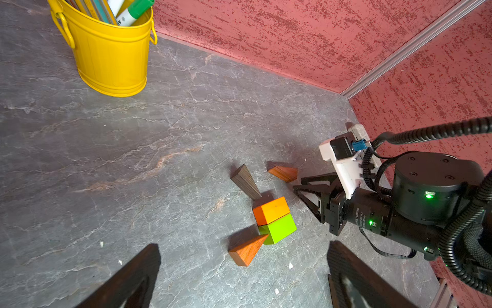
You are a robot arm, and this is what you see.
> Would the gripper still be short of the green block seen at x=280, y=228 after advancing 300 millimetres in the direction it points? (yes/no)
No
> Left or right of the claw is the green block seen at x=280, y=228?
Right
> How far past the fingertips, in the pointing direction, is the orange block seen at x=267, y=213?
16 centimetres
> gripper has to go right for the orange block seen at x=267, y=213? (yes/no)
Yes
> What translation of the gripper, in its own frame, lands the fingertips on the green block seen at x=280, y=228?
Right 6 centimetres, then down 16 centimetres, then forward 15 centimetres
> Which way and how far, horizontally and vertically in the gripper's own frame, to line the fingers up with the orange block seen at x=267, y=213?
Right 4 centimetres, then down 13 centimetres
